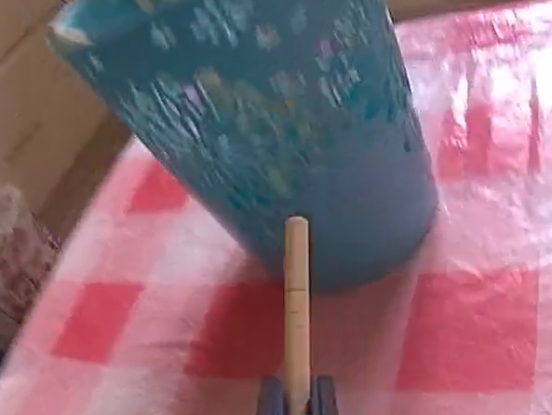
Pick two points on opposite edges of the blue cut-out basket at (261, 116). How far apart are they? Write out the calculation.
Actual size: about 10.8 cm
Edge pixels: (126, 125), (400, 49)
Size in the image = sqrt((400 - 126)^2 + (125 - 49)^2) = 284 px
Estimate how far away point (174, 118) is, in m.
0.19
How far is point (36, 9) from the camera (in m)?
1.31
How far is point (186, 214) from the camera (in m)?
0.36
